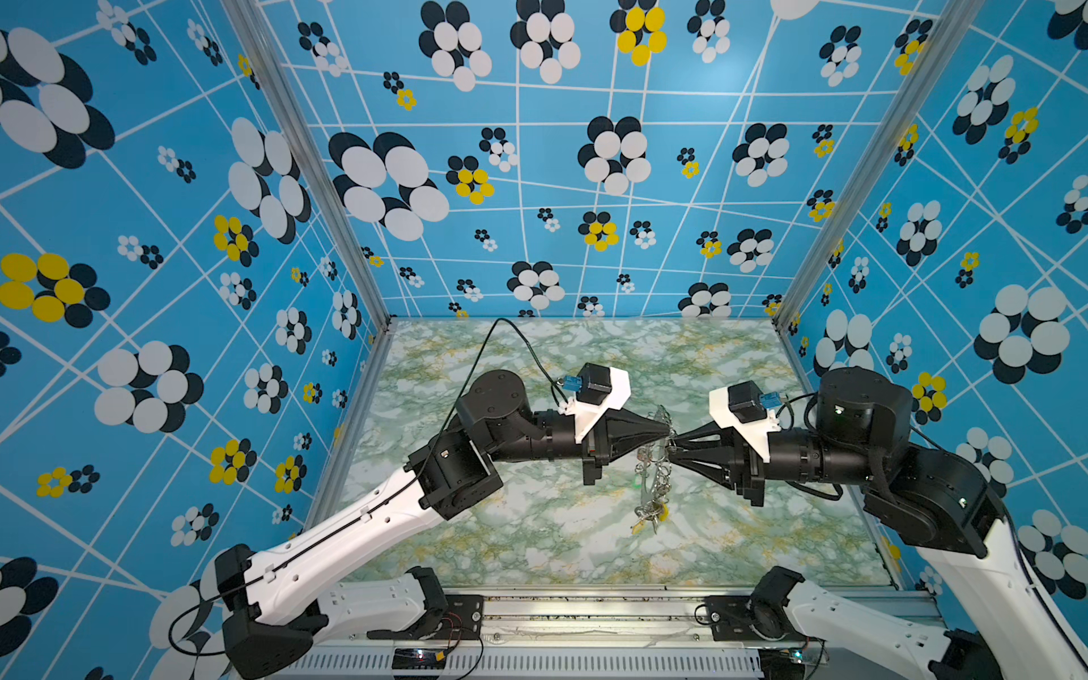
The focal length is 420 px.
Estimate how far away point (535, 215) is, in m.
1.015
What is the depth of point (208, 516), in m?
0.661
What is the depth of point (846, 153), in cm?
88.6
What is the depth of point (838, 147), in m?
0.879
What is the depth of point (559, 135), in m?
0.876
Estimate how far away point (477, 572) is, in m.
0.804
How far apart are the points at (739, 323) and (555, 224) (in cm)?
61.2
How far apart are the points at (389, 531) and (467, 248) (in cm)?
80.4
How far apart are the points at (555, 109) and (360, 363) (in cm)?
81.2
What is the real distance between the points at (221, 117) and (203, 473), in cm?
57.3
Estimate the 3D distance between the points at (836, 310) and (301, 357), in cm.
125.2
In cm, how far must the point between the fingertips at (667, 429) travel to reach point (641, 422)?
3.6
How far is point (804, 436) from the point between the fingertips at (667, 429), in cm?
14.1
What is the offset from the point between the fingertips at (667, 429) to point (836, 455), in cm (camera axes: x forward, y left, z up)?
-5.4, -15.8, -1.7
